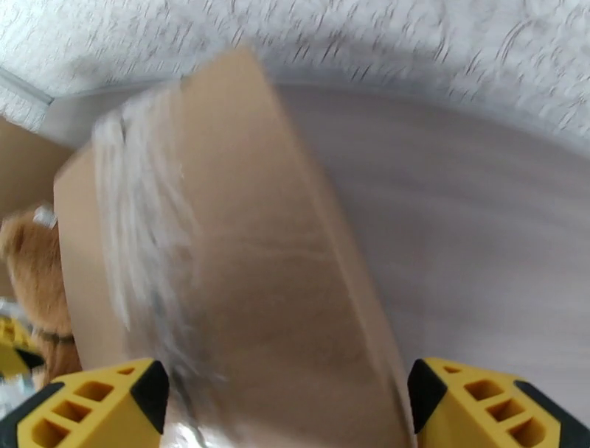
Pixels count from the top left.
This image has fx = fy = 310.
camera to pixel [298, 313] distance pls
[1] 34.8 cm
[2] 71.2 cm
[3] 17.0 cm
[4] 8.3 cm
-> [4]
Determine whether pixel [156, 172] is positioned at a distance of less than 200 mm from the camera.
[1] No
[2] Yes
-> [2]
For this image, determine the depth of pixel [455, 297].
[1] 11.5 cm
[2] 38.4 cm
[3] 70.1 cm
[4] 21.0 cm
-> [4]
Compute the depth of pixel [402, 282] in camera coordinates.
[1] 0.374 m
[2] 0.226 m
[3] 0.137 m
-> [2]
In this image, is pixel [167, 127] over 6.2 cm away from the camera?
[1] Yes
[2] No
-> [1]
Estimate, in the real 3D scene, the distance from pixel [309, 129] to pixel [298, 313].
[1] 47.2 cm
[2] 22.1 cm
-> [2]
